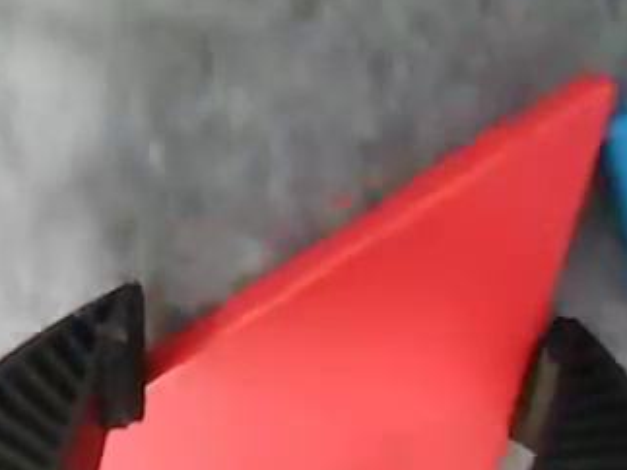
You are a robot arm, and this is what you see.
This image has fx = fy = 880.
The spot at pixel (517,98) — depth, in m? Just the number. 0.116
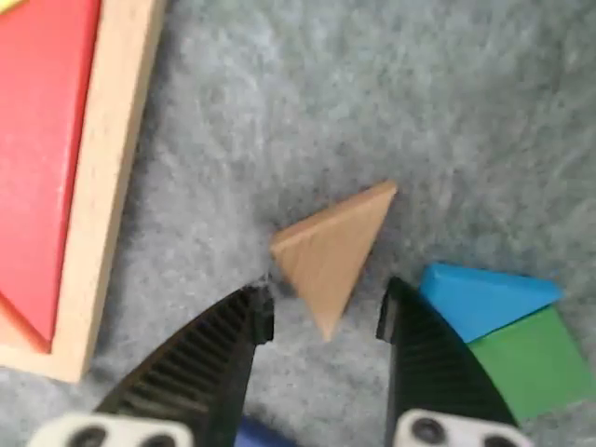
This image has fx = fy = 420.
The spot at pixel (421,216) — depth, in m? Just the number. 0.111
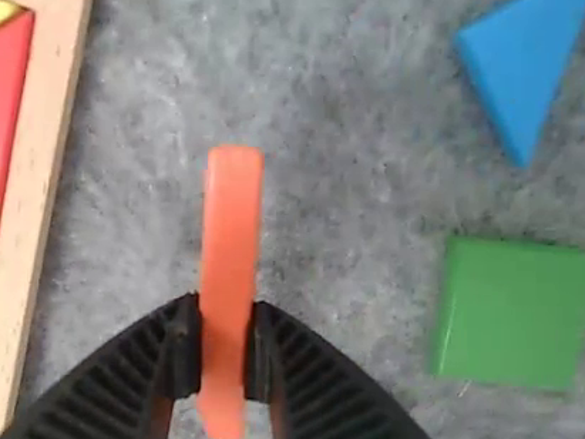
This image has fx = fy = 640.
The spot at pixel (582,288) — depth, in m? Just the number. 0.161
